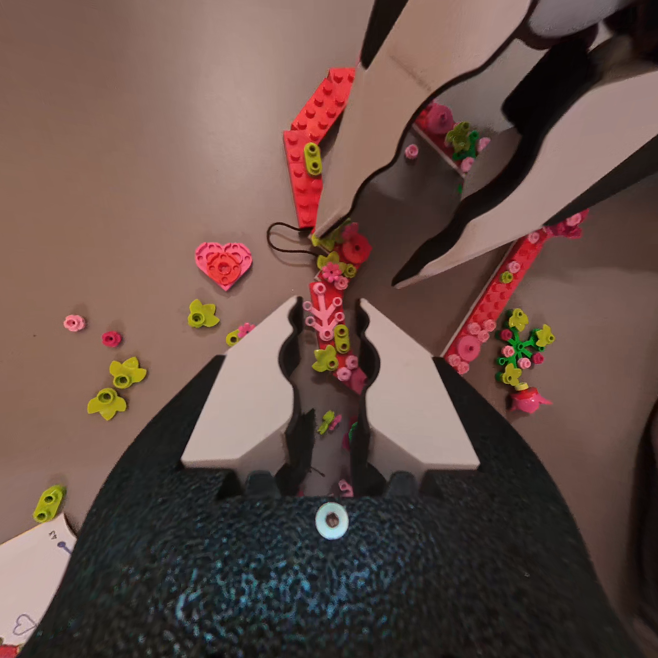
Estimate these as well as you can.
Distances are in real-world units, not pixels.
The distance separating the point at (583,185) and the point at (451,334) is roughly 104 millimetres.
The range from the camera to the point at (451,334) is 179 millimetres.
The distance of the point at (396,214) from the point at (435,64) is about 93 millimetres.
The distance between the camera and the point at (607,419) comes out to 215 millimetres.
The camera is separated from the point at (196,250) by 137 millimetres.
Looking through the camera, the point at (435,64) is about 74 millimetres away.
